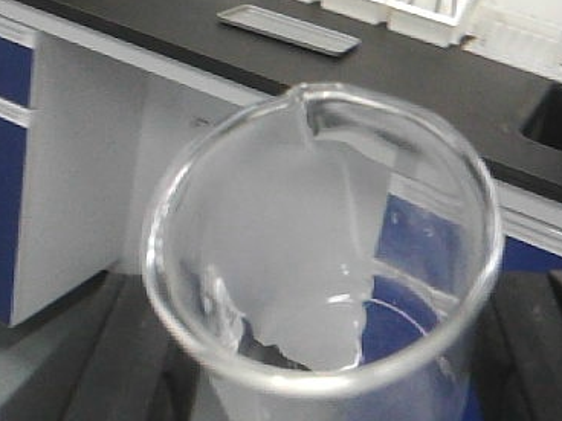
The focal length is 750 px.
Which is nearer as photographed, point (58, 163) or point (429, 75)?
point (429, 75)

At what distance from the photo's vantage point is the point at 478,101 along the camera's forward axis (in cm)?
120.6

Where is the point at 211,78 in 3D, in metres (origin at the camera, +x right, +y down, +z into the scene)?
(-0.106, -0.201, 1.142)

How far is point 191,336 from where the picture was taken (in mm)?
98

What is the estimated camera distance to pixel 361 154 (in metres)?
0.12

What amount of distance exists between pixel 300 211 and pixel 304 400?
42 millimetres

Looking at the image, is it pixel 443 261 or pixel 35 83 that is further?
pixel 35 83

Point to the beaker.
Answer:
(324, 292)

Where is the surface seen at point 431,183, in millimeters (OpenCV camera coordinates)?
(24, -4, 120)

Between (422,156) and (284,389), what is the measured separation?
4.4 cm

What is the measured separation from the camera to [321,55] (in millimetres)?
1254

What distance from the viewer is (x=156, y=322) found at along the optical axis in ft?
0.35

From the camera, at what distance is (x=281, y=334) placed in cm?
14.5

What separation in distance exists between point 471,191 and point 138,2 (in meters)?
1.27

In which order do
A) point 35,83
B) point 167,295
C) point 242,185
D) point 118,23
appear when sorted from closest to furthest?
point 167,295, point 242,185, point 118,23, point 35,83

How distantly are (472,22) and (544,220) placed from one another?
0.67m

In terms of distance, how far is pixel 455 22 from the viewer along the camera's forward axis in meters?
1.44

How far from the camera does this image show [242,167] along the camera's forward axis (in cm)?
12.1
